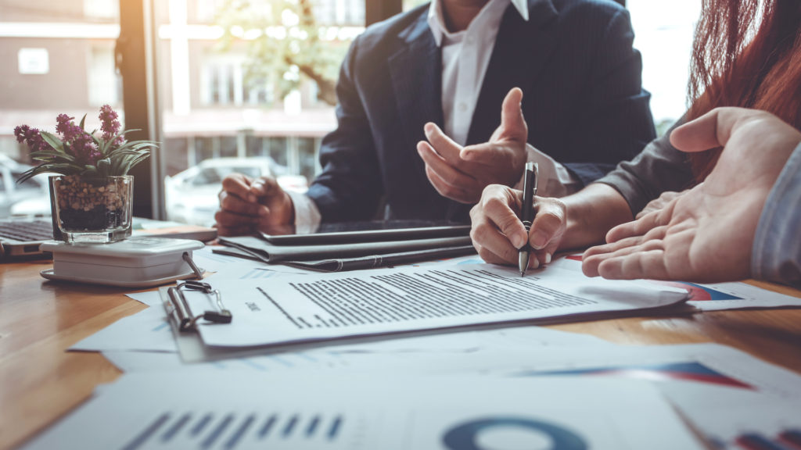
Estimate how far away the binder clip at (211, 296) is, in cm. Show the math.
Opposite edges: (169, 312), (230, 312)
Physical size ≈ 6.2 cm
Apparent size = 230 − 169 = 61 px
Focal length ≈ 510 px
Distance from the camera = focal length × physical size / apparent size = 510 × 6.2 / 61 = 51.8 cm
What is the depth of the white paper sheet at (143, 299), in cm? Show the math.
Opposite edges: (126, 296), (158, 292)
Physical size ≈ 4.0 cm
Apparent size = √((158 − 126)² + (296 − 292)²) = 32 px
Distance from the camera = focal length × physical size / apparent size = 510 × 4.0 / 32 = 63.8 cm
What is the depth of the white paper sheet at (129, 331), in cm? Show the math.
Opposite edges: (68, 349), (177, 350)
Physical size ≈ 10.1 cm
Apparent size = √((177 − 68)² + (350 − 349)²) = 109 px
Distance from the camera = focal length × physical size / apparent size = 510 × 10.1 / 109 = 47.3 cm
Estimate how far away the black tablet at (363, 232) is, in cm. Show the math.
Opposite edges: (260, 237), (469, 227)
Physical size ≈ 38.0 cm
Apparent size = √((469 − 260)² + (237 − 227)²) = 209 px
Distance from the camera = focal length × physical size / apparent size = 510 × 38.0 / 209 = 92.7 cm
